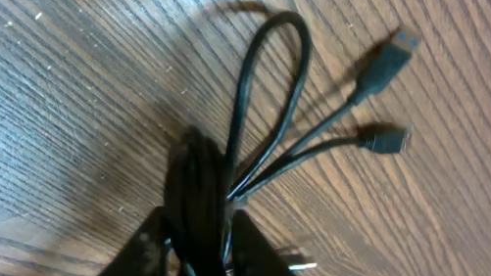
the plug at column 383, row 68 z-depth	16.9cm.
